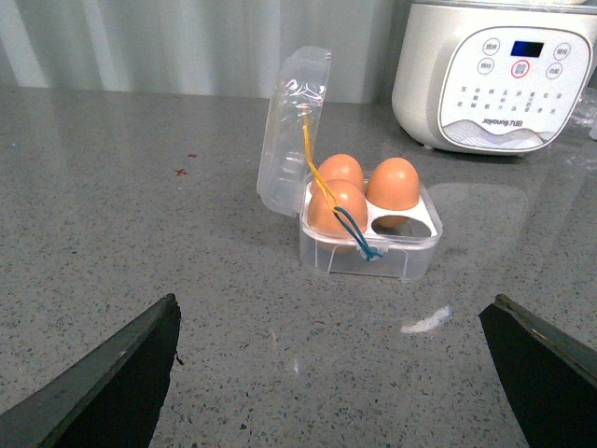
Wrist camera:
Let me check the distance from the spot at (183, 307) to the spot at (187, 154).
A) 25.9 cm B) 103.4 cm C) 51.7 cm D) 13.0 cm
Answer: A
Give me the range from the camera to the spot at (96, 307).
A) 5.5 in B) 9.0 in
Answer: B
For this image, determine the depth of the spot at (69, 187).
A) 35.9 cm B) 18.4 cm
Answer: A
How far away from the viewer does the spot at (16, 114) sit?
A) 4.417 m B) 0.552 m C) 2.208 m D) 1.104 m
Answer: B
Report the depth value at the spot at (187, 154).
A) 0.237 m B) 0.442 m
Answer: B
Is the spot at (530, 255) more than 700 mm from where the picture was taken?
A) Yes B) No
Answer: B
